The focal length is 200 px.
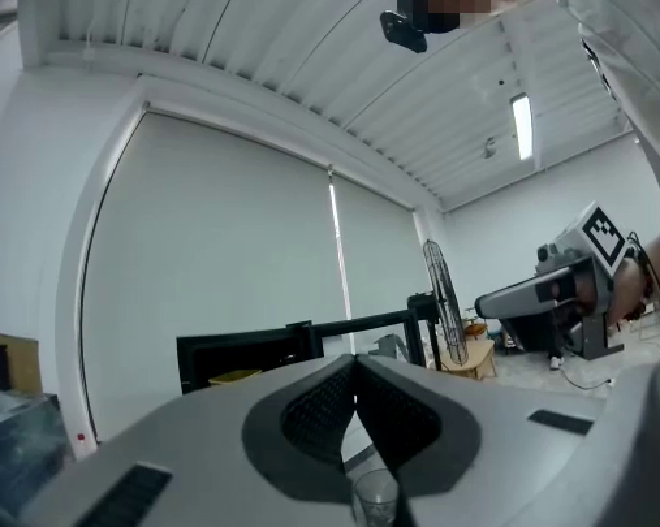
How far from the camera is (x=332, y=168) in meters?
2.05

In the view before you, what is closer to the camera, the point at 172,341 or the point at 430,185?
the point at 172,341

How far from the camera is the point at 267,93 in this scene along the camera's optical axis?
1403 millimetres

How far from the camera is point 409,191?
2784 millimetres

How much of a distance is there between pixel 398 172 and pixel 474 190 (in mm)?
1774

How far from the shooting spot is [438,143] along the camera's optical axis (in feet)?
7.14

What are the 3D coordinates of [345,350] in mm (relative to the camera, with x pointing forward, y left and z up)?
(602, -47, -282)

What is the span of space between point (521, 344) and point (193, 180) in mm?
1666

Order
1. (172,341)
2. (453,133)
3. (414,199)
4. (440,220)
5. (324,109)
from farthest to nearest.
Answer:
(440,220)
(414,199)
(453,133)
(324,109)
(172,341)

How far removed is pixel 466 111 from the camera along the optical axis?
164.0 centimetres

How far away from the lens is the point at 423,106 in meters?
1.65

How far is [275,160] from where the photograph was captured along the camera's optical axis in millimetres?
1649

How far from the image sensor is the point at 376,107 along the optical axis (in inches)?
66.94

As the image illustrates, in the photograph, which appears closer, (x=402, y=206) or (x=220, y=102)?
(x=220, y=102)

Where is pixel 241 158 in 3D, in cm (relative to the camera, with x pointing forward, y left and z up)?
(143.5, 73.3, 85.3)

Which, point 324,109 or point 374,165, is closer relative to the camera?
point 324,109

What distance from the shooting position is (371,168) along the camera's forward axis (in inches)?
88.70

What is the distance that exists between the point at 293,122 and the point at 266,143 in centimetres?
31.7

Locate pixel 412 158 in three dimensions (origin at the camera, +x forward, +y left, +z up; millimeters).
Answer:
(2449, -1146, 1514)

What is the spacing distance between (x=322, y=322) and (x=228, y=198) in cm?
114.6

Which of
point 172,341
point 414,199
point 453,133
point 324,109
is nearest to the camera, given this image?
point 172,341

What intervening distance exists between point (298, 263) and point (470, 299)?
329.3 centimetres

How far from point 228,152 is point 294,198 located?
665mm
